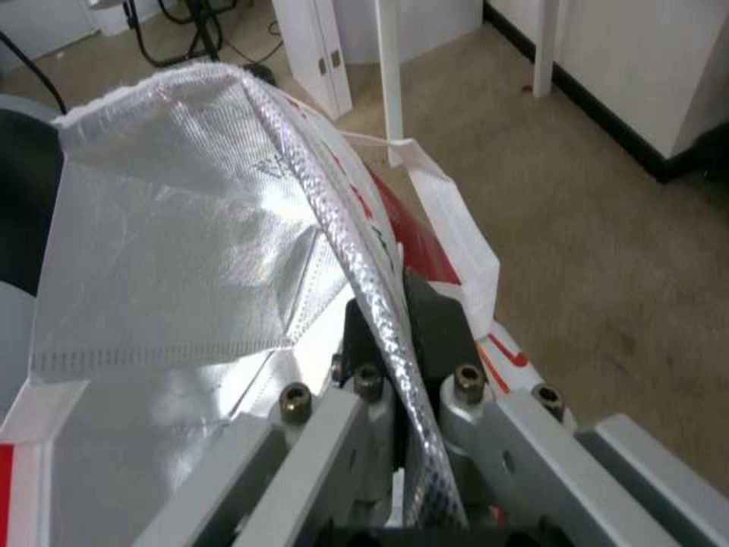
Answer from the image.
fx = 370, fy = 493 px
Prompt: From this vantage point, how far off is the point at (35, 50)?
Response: around 238 centimetres

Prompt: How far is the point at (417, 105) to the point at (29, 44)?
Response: around 265 centimetres

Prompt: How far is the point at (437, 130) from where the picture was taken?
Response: around 125 centimetres

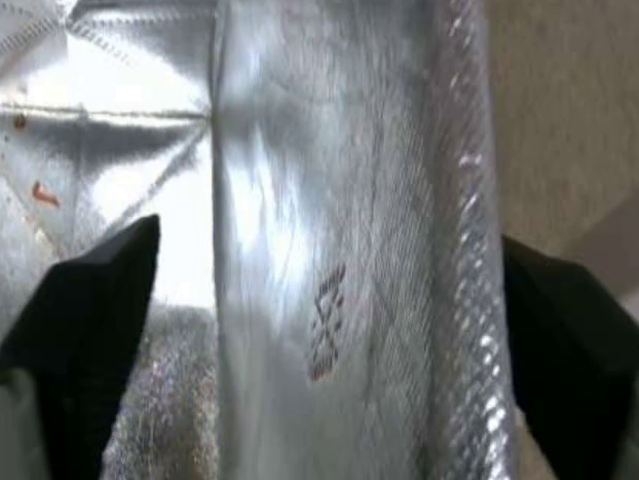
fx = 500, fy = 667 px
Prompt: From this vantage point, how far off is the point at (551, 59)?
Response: around 47 centimetres

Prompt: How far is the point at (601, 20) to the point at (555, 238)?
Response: around 22 centimetres

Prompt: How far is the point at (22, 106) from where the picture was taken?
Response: around 33 centimetres

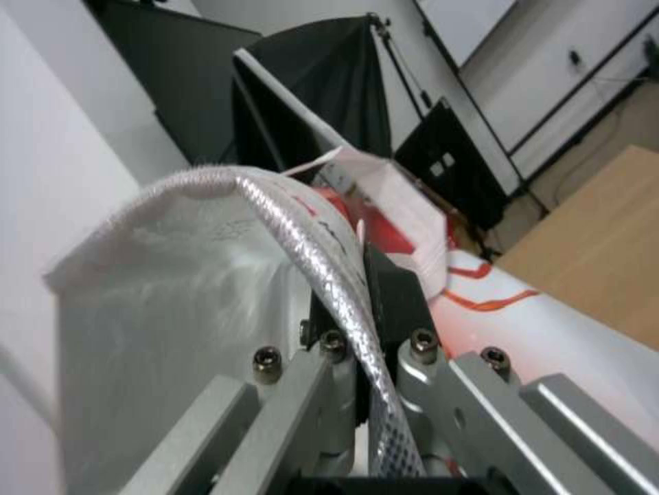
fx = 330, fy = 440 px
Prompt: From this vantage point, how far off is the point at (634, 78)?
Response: around 217 centimetres

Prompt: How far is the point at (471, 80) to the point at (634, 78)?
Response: around 102 centimetres

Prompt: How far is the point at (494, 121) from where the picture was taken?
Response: around 245 centimetres

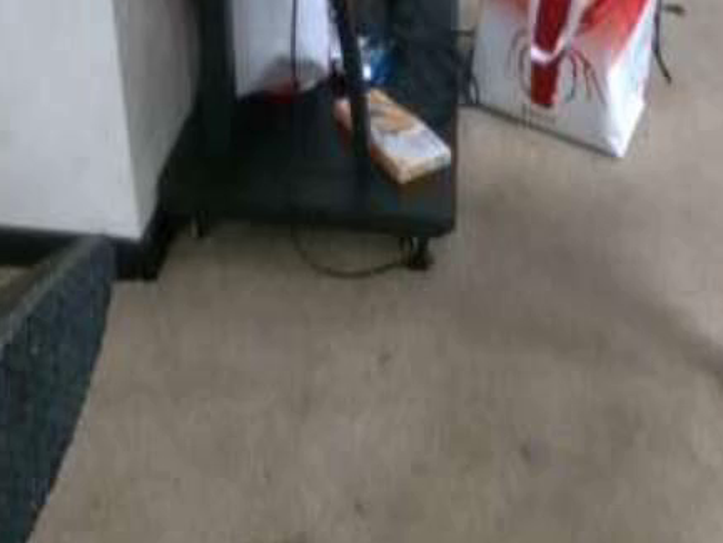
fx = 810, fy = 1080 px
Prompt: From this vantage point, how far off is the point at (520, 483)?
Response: around 89 centimetres

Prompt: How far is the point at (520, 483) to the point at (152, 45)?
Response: around 62 centimetres

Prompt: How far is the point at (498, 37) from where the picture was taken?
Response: around 136 centimetres

